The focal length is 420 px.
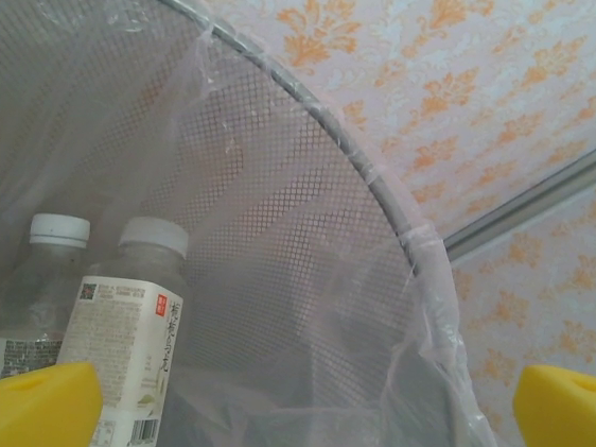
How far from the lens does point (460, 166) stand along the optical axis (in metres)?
0.466

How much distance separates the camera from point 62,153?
22.0 cm

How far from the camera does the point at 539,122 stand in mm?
431

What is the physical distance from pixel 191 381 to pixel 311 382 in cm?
11.9

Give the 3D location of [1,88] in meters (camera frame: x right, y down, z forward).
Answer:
(-0.128, -0.058, 0.180)

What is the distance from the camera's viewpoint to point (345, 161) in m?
0.205

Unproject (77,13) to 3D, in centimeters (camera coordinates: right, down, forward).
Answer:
(-8.9, -8.5, 16.9)

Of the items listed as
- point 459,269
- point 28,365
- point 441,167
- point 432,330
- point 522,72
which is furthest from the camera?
point 459,269

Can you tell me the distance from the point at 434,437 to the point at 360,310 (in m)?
0.066

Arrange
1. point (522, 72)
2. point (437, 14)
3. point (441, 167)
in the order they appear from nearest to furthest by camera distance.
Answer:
1. point (437, 14)
2. point (522, 72)
3. point (441, 167)

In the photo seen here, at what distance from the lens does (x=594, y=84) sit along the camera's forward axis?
0.395 metres

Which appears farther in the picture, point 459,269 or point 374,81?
point 459,269

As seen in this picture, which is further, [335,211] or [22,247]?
[22,247]

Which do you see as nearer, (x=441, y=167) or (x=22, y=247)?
(x=22, y=247)

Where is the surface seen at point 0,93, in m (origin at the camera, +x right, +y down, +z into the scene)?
(-0.129, -0.056, 0.181)

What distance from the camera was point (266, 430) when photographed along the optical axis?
229 millimetres

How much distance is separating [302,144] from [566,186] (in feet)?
1.672

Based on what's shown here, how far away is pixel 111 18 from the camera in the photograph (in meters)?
0.175

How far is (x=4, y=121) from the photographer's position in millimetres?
193

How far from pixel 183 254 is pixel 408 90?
206mm

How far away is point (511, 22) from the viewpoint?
11.28 inches

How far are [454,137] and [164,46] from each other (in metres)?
0.303

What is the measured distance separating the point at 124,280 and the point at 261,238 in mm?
77
